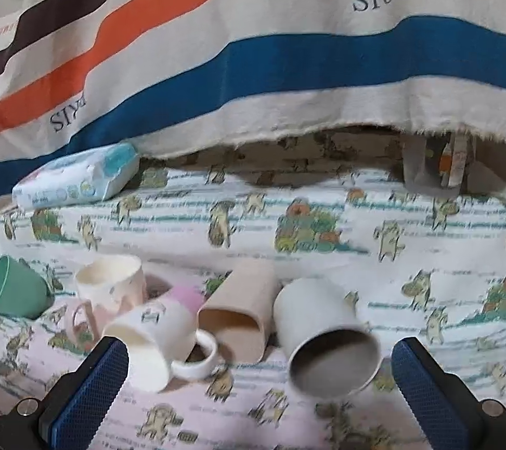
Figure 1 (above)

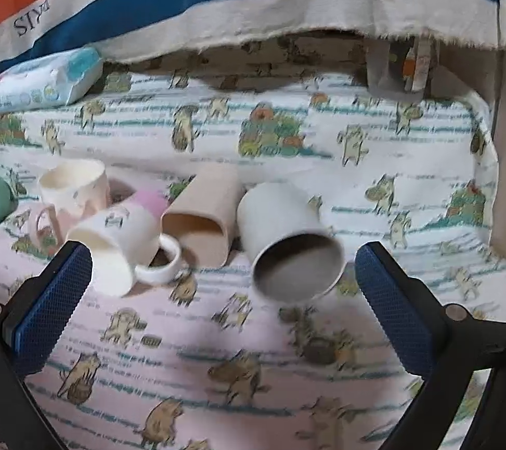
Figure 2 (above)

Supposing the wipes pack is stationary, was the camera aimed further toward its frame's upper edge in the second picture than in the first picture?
no
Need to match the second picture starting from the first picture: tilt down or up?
down
